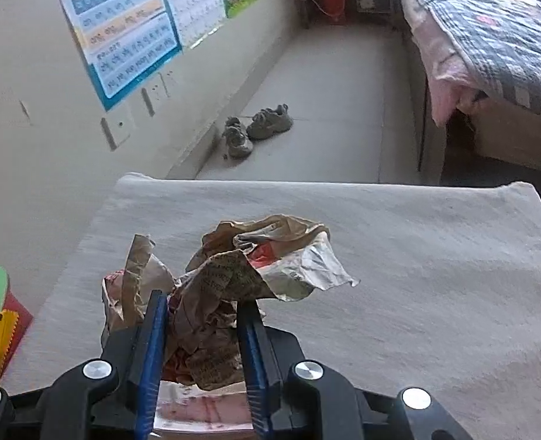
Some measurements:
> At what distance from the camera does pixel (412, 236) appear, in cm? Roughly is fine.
Somewhere near 33 centimetres.
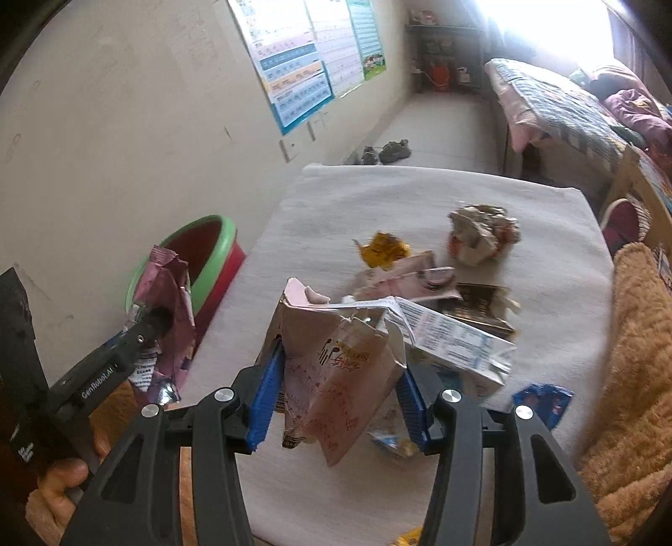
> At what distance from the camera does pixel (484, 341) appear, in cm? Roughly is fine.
Somewhere near 17 centimetres.
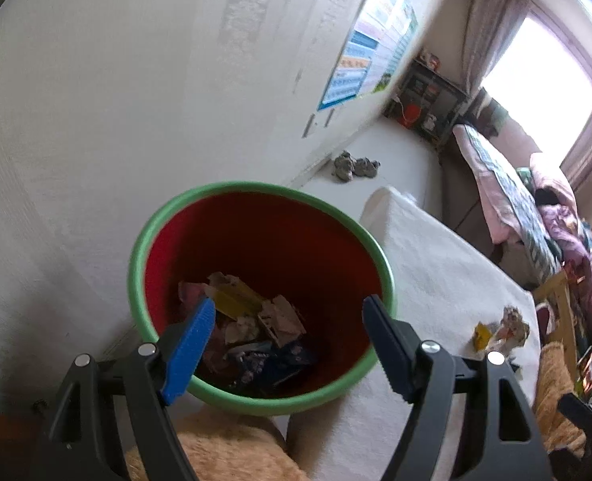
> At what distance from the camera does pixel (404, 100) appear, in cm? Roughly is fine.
Somewhere near 205 centimetres.
